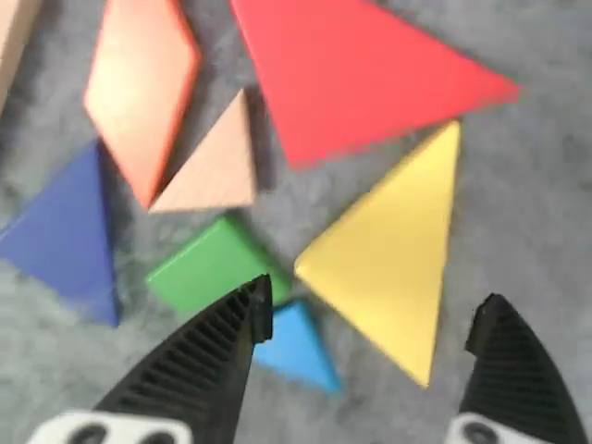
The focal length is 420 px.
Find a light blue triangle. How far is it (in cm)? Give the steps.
Position in the image: (297, 347)
Edge pixels: (266, 367), (322, 342)
Apparent span = √((322 − 266)² + (367 − 342)²) = 61 px
Actual span ≈ 2.2 cm
Depth = focal length × actual span / apparent span = 420 × 2.2 / 61 = 15.1 cm
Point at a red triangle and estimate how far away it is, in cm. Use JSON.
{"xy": [351, 74], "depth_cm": 12.0}
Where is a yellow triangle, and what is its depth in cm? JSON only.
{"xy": [388, 240], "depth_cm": 14.0}
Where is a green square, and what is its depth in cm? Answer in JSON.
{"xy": [208, 268], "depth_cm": 14.1}
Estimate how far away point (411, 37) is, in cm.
11.6
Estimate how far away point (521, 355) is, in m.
0.092
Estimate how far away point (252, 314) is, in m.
0.113
